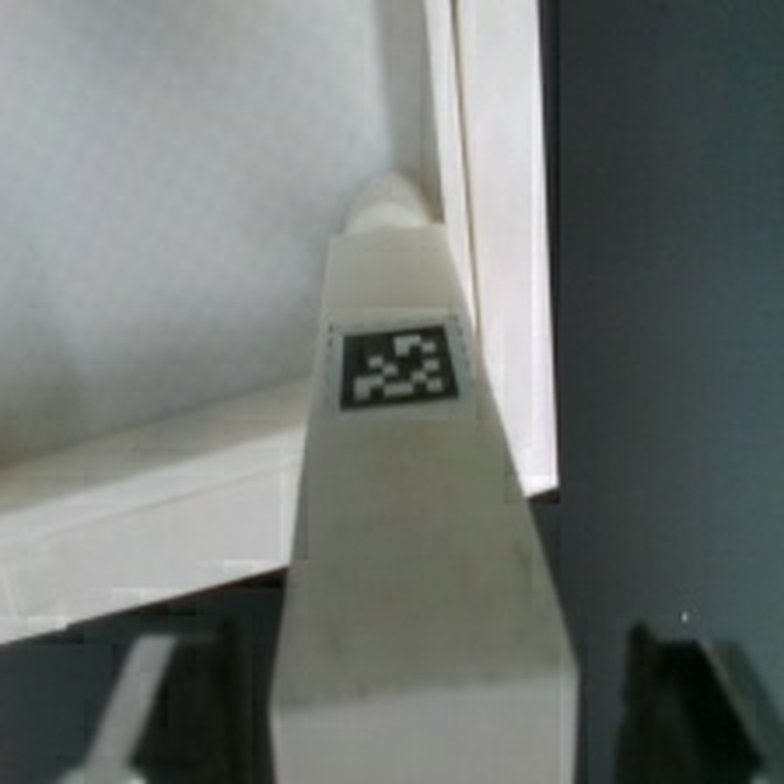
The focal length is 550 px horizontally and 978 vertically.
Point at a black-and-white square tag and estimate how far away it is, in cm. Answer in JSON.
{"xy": [411, 362], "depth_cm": 9.9}
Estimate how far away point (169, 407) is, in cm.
20.2
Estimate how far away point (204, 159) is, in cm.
18.5
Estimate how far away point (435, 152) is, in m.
0.163
